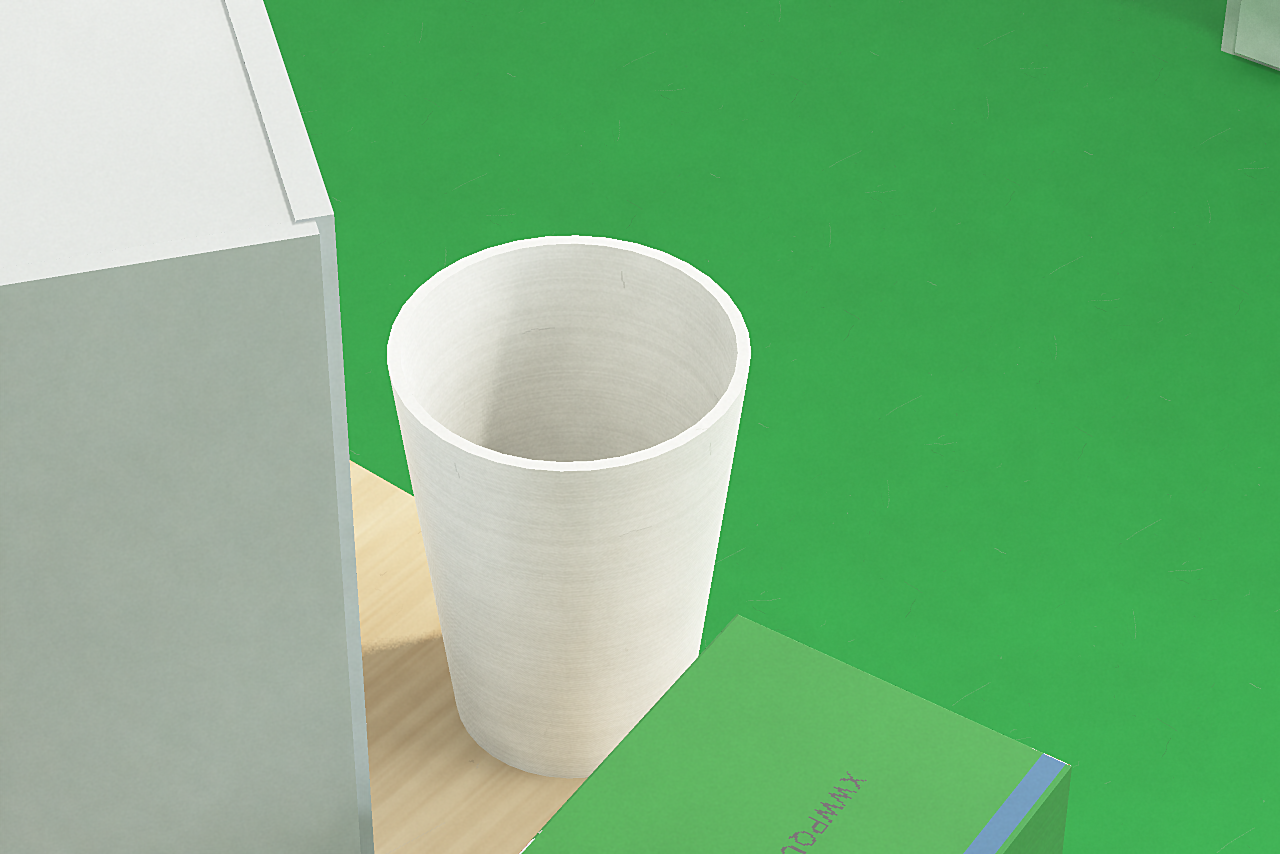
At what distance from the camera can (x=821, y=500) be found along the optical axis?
84.06 inches

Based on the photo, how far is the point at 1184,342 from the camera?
2.24 metres

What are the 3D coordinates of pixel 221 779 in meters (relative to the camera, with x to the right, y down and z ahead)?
(-0.070, 0.059, 0.645)

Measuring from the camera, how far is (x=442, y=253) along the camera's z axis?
7.535 feet

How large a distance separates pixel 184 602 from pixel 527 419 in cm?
32.2

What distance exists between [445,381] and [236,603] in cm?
29.4

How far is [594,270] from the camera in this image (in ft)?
2.99

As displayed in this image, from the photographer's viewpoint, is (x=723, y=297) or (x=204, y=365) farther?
(x=723, y=297)

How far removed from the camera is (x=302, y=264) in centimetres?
57.8

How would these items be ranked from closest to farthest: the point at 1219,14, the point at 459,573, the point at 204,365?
the point at 204,365 < the point at 459,573 < the point at 1219,14

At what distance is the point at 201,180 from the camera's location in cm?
58.5

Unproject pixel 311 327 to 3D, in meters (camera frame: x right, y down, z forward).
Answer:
(-0.050, -0.015, 0.586)

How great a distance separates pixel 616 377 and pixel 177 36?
12.80 inches

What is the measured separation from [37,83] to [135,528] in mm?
71

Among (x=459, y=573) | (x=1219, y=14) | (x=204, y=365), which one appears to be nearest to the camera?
(x=204, y=365)

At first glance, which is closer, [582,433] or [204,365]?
[204,365]

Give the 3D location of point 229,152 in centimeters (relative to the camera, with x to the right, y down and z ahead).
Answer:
(-6.3, -4.2, 59.0)

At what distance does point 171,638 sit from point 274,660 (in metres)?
0.02

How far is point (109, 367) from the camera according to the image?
0.58 m

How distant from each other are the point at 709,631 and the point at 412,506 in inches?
41.87

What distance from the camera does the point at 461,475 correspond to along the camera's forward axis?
860 millimetres

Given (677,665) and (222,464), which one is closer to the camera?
(222,464)

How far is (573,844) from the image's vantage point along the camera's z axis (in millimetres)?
637
